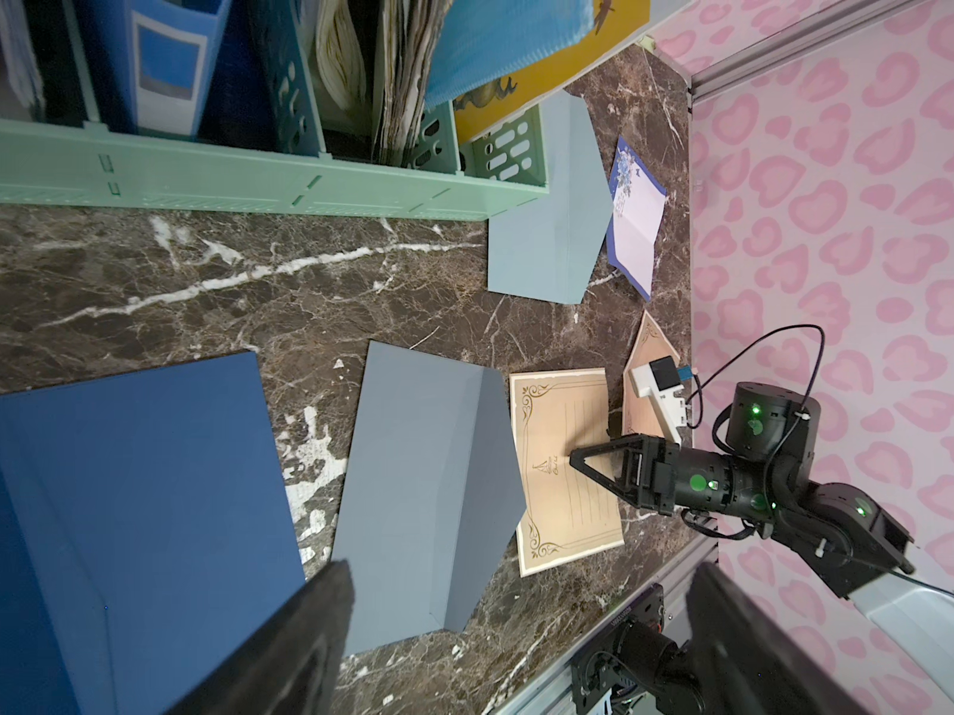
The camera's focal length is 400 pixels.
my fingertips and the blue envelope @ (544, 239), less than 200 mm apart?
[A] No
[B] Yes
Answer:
[A]
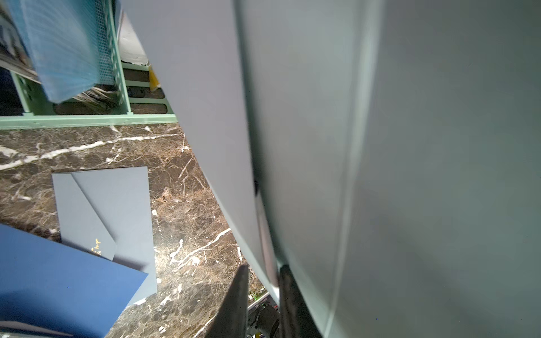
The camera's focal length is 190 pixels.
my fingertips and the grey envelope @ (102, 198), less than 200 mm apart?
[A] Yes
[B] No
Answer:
[B]
